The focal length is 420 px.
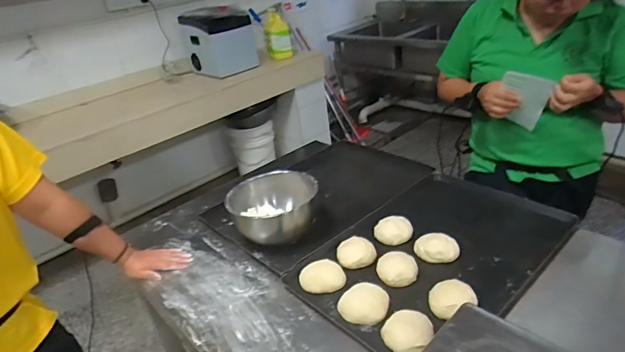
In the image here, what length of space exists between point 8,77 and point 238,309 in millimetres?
2171

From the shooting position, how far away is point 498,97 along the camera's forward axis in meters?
1.065

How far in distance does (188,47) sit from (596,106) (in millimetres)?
2272

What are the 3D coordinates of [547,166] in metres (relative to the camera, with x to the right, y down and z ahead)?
(0.637, -0.024, 1.136)

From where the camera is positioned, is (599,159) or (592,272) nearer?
(592,272)

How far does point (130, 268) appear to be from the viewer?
3.261 ft

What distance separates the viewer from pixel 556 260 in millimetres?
869

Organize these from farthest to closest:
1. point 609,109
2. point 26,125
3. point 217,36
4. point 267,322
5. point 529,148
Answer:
point 217,36
point 26,125
point 529,148
point 609,109
point 267,322

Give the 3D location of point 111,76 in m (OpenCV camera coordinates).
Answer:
(-1.201, -0.592, 2.567)

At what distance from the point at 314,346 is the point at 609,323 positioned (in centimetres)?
54.6

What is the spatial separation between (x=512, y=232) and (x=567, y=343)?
13.97 inches

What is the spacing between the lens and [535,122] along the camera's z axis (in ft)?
3.489

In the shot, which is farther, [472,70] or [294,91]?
[294,91]

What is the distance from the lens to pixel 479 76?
117.6 centimetres

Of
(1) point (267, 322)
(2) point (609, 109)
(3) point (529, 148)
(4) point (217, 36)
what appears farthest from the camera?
(4) point (217, 36)

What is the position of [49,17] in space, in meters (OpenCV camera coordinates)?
(-1.380, -0.832, 2.270)

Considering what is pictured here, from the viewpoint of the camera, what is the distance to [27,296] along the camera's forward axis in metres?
0.955

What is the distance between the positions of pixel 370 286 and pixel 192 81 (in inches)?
81.86

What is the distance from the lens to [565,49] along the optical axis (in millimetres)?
1069

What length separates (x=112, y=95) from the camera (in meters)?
2.492

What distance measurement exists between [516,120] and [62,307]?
207.7 centimetres

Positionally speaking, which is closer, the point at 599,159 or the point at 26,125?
the point at 599,159

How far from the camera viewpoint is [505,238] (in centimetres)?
107.1
